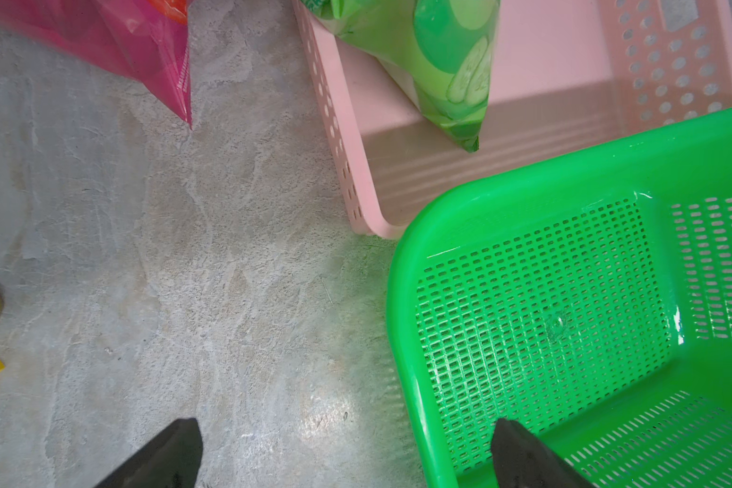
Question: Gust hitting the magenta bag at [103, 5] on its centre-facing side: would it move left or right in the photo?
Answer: left

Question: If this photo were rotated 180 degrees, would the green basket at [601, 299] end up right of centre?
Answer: no

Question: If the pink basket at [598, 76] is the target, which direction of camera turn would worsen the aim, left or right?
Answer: left

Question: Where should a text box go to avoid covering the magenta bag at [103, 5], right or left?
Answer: right

